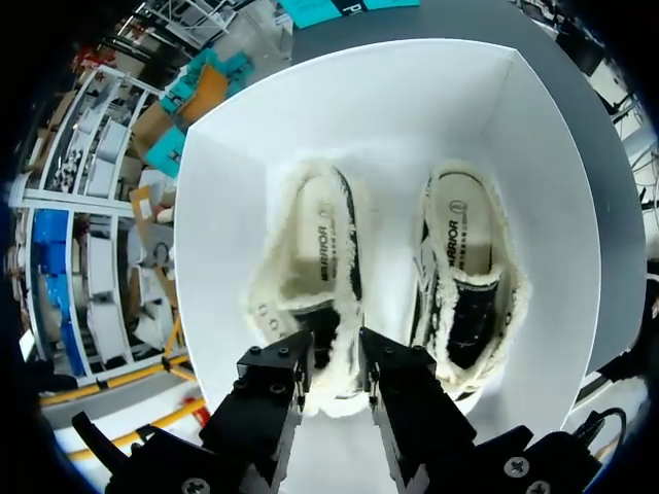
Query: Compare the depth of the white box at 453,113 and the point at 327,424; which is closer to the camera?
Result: the white box at 453,113
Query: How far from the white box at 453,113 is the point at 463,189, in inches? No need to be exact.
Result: 3 inches
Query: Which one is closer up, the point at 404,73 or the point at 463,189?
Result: the point at 404,73
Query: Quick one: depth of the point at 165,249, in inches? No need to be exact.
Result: 41 inches
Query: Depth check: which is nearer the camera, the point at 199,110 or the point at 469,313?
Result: the point at 469,313
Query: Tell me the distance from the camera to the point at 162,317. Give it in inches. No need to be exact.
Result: 53 inches
